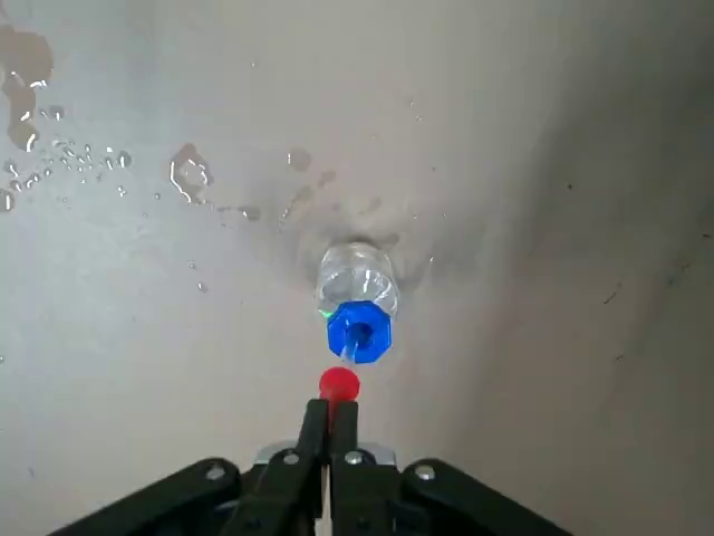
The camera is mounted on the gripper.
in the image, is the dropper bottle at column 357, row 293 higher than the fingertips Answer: Yes.
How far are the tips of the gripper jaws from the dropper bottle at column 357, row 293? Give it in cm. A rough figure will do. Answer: About 12 centimeters straight-line.
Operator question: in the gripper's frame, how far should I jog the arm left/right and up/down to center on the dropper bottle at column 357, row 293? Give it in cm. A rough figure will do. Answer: Shift 1 centimeter to the right and 3 centimeters up.
